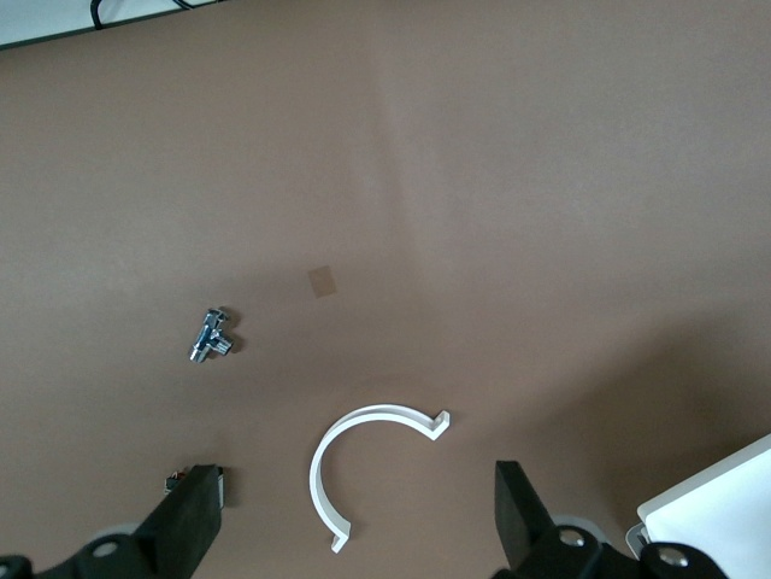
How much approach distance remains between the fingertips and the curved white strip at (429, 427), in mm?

Approximately 316mm.

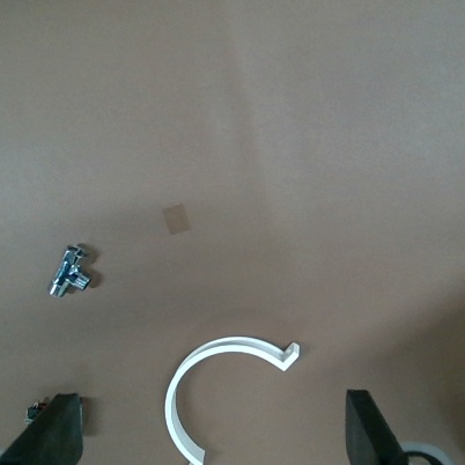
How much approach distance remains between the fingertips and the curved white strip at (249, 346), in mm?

Approximately 320mm.

